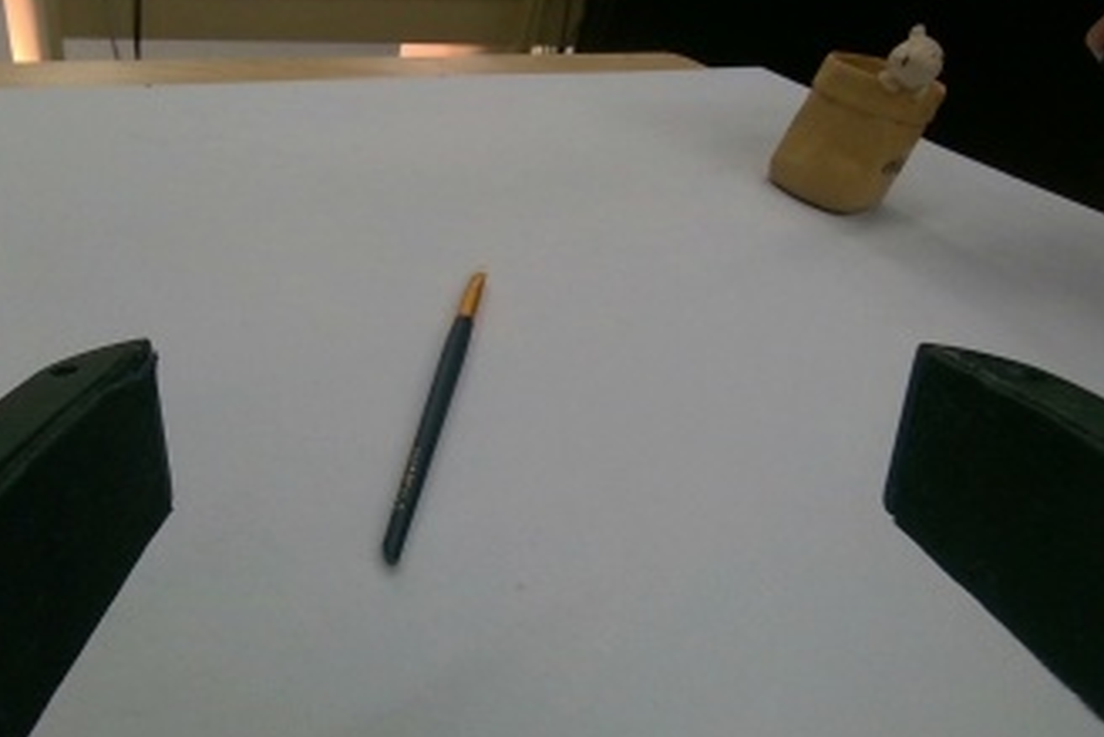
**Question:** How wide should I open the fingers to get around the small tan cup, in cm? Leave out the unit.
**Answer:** 6.6

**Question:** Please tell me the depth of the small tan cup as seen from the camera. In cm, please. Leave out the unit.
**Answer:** 41.5

